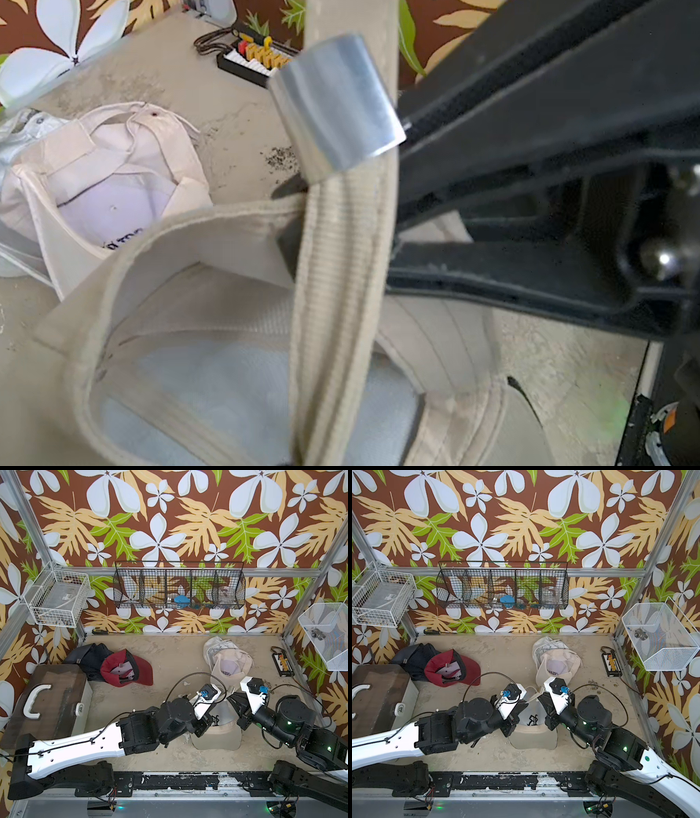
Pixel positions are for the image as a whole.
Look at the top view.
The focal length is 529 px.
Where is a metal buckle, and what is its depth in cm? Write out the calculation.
Position in the image: (338, 105)
Edges: (310, 48), (358, 165)
Size in pixels = √((358 - 310)² + (165 - 48)²) = 126 px
Physical size ≈ 2.1 cm
Distance = focal length × physical size / size in pixels = 529 × 2.1 / 126 = 8.8 cm
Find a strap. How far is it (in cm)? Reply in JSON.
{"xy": [342, 267], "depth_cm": 8.7}
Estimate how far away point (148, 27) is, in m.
0.794
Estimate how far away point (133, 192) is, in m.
0.535
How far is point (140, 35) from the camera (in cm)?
76.6
